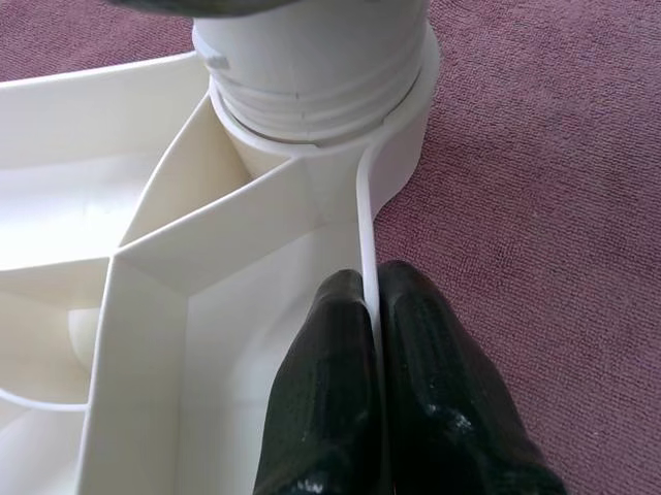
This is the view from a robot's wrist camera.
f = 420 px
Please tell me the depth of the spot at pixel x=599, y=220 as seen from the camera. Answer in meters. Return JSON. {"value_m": 0.130}
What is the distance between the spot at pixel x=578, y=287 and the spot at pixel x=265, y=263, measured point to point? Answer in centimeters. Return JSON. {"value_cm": 9.9}
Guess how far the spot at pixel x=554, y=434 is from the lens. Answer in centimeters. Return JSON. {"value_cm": 11.0}
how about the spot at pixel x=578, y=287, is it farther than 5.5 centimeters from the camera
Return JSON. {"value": true}
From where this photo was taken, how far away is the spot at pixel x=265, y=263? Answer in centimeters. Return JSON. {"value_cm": 14.6}
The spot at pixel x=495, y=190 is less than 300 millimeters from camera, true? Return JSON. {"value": true}
